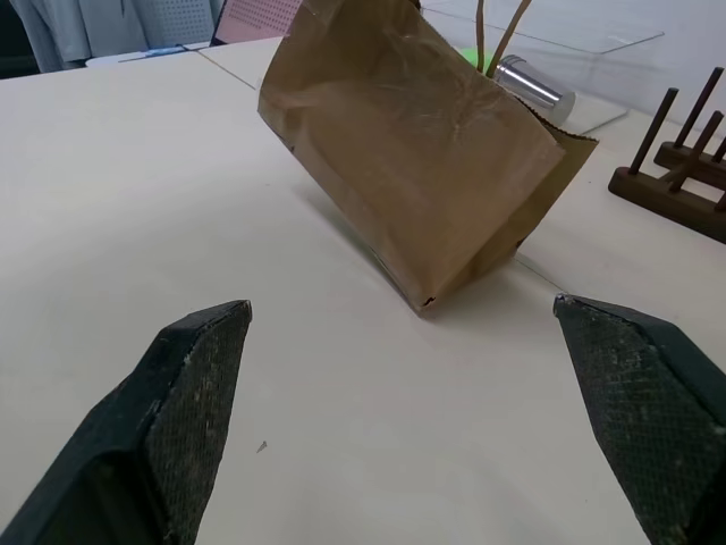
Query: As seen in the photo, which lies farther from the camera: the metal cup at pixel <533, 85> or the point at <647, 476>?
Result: the metal cup at pixel <533, 85>
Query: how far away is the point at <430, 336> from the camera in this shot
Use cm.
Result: 27.2 centimetres
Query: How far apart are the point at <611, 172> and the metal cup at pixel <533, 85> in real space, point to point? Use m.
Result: 0.138 metres
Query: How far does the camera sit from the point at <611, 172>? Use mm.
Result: 451 millimetres
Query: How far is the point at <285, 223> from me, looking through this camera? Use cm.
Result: 35.1 centimetres
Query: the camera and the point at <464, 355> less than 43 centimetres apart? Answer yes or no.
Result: yes
